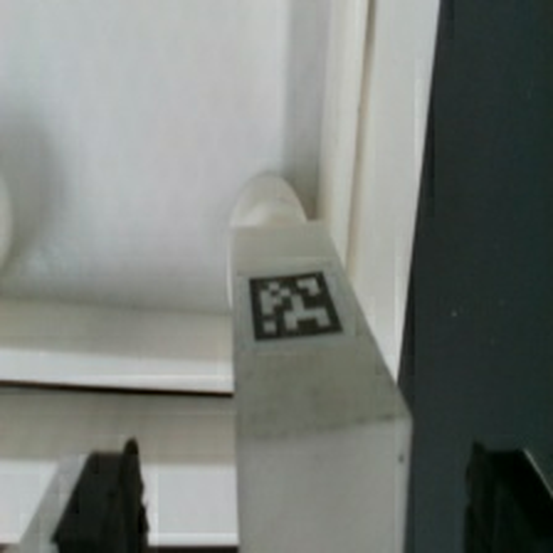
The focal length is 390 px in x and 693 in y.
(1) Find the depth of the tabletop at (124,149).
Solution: 153 millimeters
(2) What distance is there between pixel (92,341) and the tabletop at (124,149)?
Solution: 43 millimeters
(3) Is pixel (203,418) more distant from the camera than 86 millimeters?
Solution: Yes
